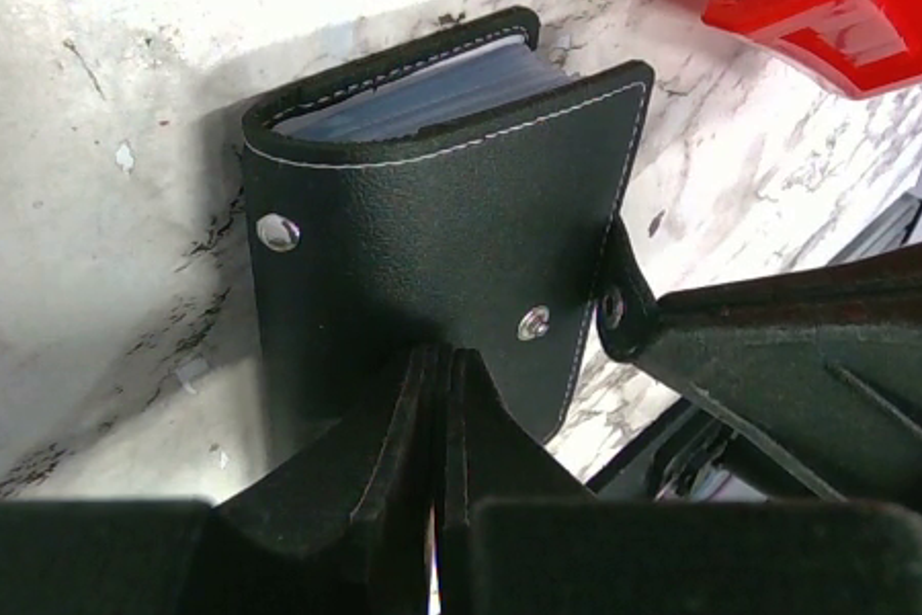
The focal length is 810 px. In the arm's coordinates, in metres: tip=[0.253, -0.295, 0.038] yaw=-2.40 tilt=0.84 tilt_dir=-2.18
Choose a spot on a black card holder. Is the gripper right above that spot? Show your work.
Black card holder: pixel (459, 234)
Spot straight below the gripper: (344, 302)
Error right in the image: about 0.007 m
Error up in the image: about 0.027 m
Image right, in the arm's axes = (cos(yaw), sin(yaw)) = (cos(-2.40), sin(-2.40)) = (-0.737, -0.675)
Image up, in the arm's axes = (-sin(yaw), cos(yaw)) = (0.675, -0.737)
Move = error right * image right + error up * image up = 0.007 * (-0.737, -0.675) + 0.027 * (0.675, -0.737) = (0.013, -0.025) m
New position = tip + move = (0.253, -0.295) + (0.013, -0.025) = (0.266, -0.320) m
Length of the move = sqrt(0.013^2 + (-0.025)^2) = 0.028 m
Lined up (within 0.02 m)? 0.028 >= 0.02, so no
